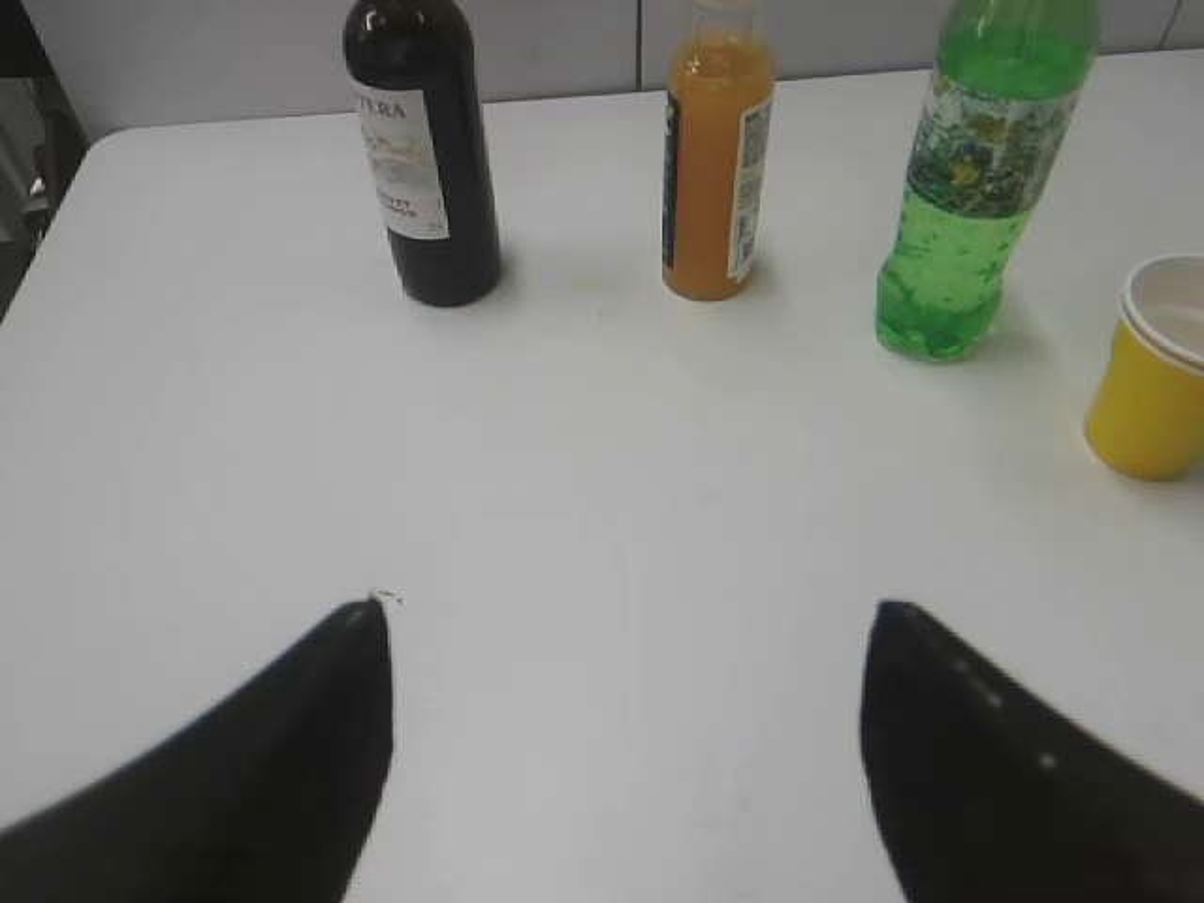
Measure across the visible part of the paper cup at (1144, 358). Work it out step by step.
Actual size ≈ 9.5 cm
Edges: (1144, 264), (1144, 480)
Size in the image = 480 - 264 = 216 px
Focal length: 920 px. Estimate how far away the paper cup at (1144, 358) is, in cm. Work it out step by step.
Distance from the camera = focal length · actual size / size in the image = 920 · 9.5 / 216 = 40.5 cm
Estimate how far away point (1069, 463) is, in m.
0.42
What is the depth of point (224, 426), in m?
0.45
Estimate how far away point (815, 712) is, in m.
0.35
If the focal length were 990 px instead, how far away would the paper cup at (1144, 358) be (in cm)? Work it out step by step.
Distance from the camera = focal length · actual size / size in the image = 990 · 9.5 / 216 = 43.5 cm
